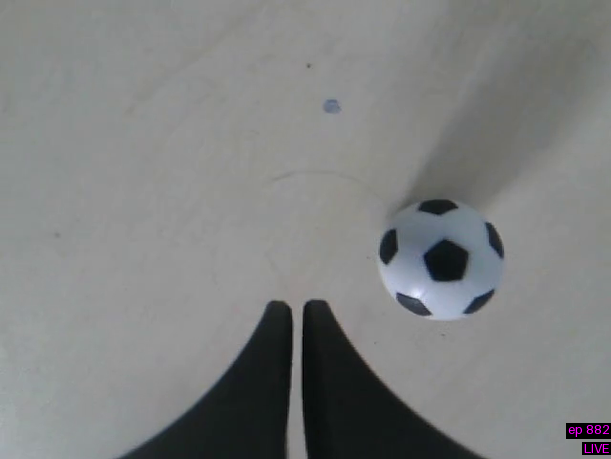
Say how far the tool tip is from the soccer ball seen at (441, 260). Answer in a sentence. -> The soccer ball seen at (441, 260) is located 0.041 metres from the end effector's fingertips.
